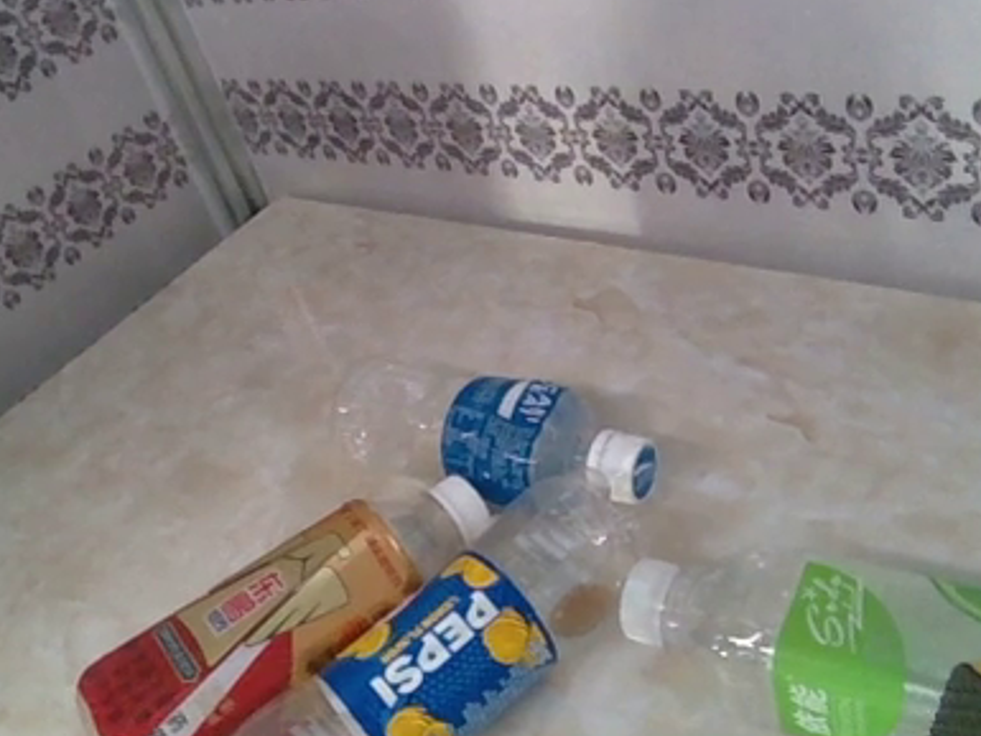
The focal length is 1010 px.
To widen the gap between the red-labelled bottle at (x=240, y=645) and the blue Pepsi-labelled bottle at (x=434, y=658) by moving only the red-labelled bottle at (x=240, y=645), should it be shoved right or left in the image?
left
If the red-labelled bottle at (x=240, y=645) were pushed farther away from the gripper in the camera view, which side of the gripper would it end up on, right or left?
left
